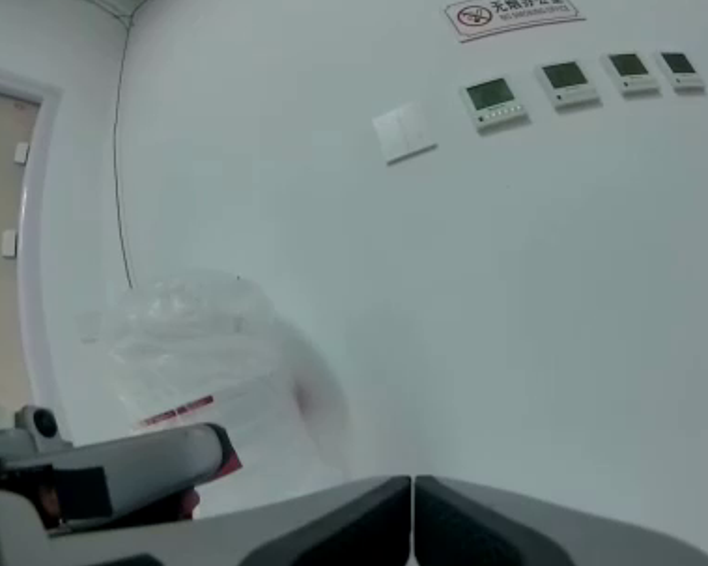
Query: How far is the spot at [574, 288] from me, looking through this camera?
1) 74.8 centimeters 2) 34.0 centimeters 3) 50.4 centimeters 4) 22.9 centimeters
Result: 2)
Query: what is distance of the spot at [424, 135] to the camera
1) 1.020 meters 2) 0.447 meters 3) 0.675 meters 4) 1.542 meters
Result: 2)
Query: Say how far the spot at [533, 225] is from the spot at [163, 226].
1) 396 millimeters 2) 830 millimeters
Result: 2)
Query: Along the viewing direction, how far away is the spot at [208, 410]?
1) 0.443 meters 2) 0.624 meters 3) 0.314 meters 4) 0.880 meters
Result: 3)
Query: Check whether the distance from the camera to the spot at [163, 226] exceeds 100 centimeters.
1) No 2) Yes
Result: 1)
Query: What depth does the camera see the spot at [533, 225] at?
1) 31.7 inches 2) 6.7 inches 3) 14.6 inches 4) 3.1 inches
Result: 3)
